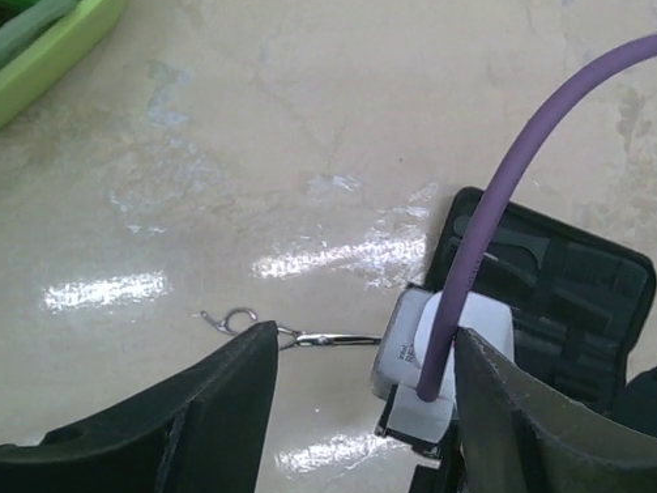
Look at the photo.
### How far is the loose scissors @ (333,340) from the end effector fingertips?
0.293 metres

